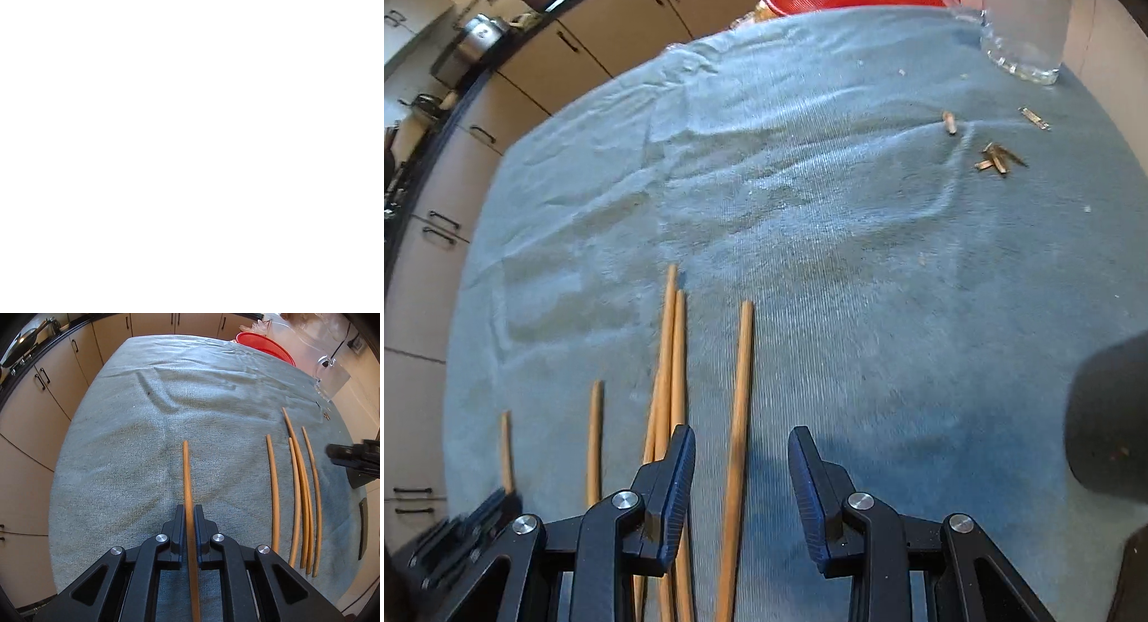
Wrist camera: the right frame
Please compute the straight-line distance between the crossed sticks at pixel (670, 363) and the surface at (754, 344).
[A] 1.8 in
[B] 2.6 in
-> A
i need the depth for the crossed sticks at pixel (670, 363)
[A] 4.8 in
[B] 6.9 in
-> B
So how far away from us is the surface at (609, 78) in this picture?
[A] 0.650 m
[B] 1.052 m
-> B
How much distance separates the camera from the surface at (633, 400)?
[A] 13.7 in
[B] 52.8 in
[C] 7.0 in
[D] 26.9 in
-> C
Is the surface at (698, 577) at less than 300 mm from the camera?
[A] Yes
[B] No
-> A
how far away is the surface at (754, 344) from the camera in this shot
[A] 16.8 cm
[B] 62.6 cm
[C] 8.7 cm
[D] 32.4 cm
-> A
